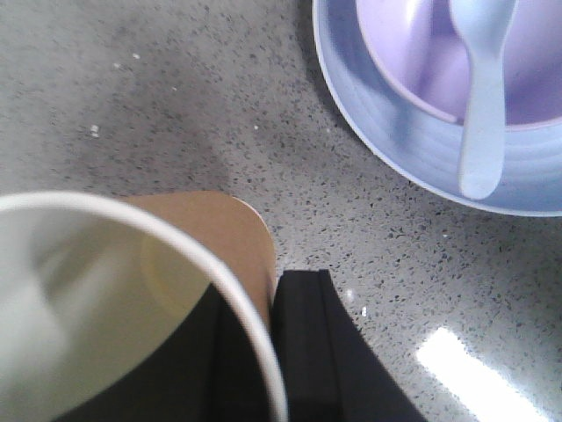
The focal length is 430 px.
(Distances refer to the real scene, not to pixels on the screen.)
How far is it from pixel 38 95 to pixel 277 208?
0.599 ft

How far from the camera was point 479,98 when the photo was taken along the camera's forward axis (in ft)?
0.642

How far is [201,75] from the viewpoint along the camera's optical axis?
0.285 metres

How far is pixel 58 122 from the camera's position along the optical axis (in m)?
0.296

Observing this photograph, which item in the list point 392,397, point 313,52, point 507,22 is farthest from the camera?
point 313,52

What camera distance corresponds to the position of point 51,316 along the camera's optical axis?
0.431 ft

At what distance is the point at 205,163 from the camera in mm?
279

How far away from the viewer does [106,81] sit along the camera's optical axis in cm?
29.3

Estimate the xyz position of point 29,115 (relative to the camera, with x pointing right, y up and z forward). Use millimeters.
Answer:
(-165, 52, 299)

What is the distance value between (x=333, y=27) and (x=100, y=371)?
20.2 cm

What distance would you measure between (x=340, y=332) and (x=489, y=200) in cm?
17.6

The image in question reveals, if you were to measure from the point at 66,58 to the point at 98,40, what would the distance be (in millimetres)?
26

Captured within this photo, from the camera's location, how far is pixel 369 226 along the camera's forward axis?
0.260 m

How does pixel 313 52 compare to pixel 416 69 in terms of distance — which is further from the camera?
pixel 313 52

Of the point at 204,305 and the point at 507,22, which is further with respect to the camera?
the point at 507,22

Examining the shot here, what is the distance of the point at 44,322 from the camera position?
12.9cm

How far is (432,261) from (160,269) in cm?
16.0

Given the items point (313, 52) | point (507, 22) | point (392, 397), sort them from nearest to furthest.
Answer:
1. point (392, 397)
2. point (507, 22)
3. point (313, 52)

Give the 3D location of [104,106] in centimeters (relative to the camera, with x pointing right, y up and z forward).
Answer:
(-11.1, 5.7, 29.2)

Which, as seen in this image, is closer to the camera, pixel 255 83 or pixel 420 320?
pixel 420 320

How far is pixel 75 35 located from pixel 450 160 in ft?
0.841

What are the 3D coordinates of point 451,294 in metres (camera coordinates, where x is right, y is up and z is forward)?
(0.104, -0.059, 0.251)

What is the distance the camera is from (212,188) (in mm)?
276
